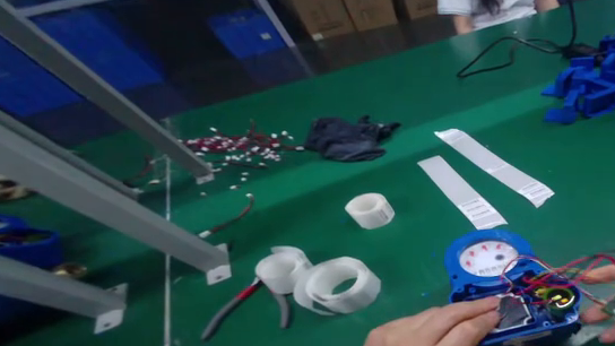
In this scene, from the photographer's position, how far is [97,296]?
67.1cm

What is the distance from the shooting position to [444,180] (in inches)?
21.45

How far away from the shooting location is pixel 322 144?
0.739 meters

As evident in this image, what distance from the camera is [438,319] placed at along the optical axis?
23.8cm

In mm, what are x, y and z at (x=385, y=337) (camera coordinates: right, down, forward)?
(50, 168, 259)

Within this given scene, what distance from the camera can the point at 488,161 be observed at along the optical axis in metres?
0.539

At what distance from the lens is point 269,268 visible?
48.9 centimetres

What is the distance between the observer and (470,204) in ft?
1.543

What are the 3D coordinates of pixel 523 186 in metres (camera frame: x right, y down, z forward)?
(0.295, 0.015, 0.450)

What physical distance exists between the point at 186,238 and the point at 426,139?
1.429ft

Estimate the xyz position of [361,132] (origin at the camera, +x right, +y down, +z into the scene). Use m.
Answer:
(0.100, -0.104, 0.727)

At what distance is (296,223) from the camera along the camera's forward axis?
62.4cm

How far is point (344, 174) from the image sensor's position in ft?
2.275
